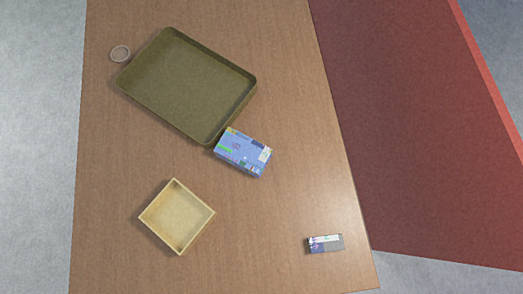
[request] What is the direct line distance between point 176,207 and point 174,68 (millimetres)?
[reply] approximately 355 mm
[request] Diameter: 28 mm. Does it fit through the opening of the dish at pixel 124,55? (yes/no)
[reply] yes
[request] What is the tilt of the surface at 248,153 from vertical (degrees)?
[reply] approximately 90°
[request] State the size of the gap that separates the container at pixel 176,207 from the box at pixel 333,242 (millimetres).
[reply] approximately 194 mm
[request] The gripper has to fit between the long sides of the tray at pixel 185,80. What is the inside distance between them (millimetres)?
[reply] approximately 206 mm
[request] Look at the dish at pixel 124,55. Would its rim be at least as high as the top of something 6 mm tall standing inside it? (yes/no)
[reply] yes
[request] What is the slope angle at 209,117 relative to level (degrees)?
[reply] approximately 0°
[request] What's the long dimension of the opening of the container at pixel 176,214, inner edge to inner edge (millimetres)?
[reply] approximately 111 mm
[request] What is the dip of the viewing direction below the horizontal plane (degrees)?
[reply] approximately 72°
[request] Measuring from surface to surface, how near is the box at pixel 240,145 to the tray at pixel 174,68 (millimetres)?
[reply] approximately 11 mm
